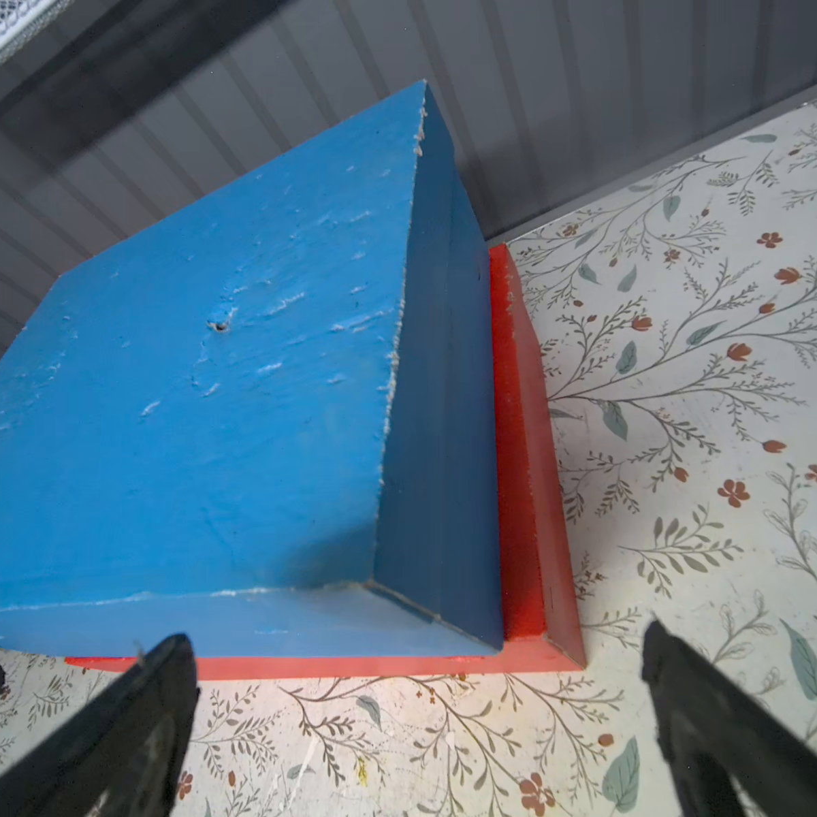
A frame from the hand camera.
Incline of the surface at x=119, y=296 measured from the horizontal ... 2 degrees
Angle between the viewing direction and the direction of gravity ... 44 degrees
